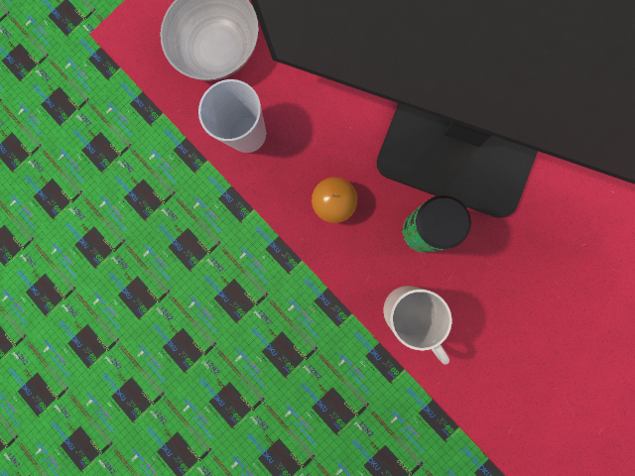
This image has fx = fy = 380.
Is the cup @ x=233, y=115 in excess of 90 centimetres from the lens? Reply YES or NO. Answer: NO.
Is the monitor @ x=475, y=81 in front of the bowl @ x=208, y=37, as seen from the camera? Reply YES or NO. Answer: YES.
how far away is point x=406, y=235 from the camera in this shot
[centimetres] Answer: 54.8
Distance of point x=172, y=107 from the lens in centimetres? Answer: 62.6
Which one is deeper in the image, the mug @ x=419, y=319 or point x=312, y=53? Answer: mug @ x=419, y=319
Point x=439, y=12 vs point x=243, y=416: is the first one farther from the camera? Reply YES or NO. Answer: NO.
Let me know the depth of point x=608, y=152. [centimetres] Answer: 43.2
